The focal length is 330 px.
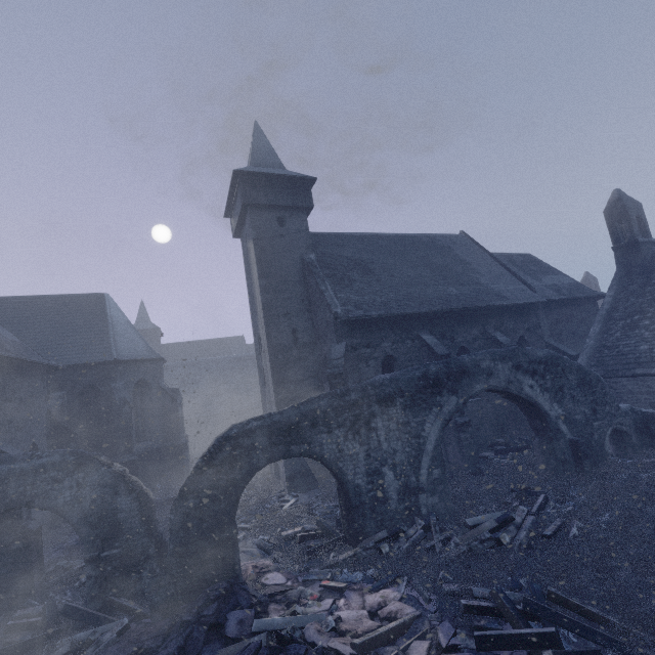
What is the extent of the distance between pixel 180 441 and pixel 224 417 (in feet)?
44.7

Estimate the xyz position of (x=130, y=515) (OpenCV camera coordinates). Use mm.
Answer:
(-4991, 4758, 8297)

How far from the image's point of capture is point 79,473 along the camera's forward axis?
8211 millimetres

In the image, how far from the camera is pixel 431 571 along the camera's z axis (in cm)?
734

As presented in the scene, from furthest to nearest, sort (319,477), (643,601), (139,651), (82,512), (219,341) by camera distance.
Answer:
(219,341)
(319,477)
(82,512)
(139,651)
(643,601)

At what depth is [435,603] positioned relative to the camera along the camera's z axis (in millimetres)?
6562

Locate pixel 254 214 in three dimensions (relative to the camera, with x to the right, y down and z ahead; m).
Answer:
(-3.66, -5.66, 16.39)

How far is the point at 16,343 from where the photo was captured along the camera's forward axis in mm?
13805

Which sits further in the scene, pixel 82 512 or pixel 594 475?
pixel 594 475

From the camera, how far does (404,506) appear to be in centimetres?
930

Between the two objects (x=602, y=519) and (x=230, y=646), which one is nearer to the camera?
(x=230, y=646)

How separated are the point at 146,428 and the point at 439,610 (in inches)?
713

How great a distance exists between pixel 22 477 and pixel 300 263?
1270cm

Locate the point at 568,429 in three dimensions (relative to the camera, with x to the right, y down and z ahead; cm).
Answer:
(849, 359, 1154)

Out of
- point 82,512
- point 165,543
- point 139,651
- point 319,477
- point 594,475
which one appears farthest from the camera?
point 319,477

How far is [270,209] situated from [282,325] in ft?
20.1

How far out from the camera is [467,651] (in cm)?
544

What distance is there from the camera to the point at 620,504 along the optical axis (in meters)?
9.03

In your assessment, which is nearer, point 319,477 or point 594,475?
point 594,475

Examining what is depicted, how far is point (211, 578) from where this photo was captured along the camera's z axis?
766cm

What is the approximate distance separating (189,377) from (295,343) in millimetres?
25079

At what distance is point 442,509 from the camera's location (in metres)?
9.66

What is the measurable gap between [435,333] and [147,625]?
46.2 feet
